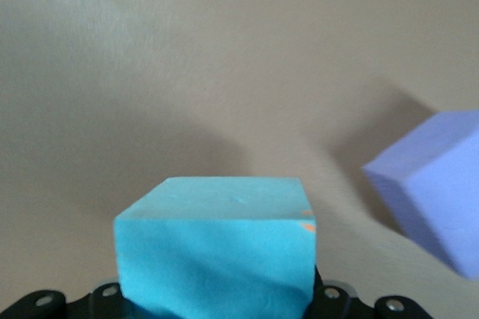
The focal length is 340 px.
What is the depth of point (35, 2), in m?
0.20
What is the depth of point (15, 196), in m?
0.21
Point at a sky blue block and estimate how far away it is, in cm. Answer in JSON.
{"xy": [216, 252], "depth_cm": 9.6}
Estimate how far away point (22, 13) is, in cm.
20.5
